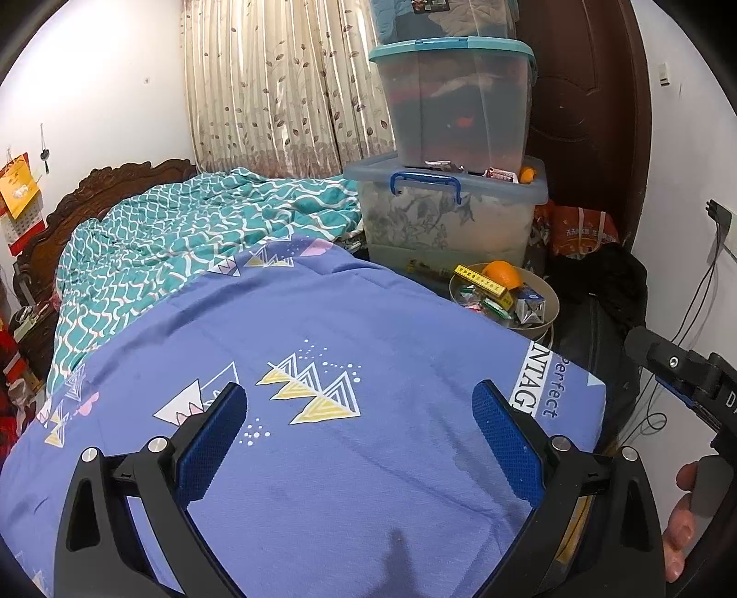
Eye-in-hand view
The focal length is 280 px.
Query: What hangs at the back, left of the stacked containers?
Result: a patterned curtain
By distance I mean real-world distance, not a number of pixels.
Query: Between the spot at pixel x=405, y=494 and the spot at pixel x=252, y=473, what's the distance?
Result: Straight line: 152mm.
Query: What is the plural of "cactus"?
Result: cacti or cactuses
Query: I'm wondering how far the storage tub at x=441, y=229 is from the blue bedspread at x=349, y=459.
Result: Just about 487mm.
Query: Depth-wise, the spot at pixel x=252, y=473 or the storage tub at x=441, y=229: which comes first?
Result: I'd say the spot at pixel x=252, y=473.
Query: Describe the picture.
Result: A two-jawed gripper is held over a bed with a blue patterned sheet and a teal and white cover, in a bedroom with stacked plastic tubs, a curtain and a dark wooden door.
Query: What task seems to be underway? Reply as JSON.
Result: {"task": "making or tidying the bed"}
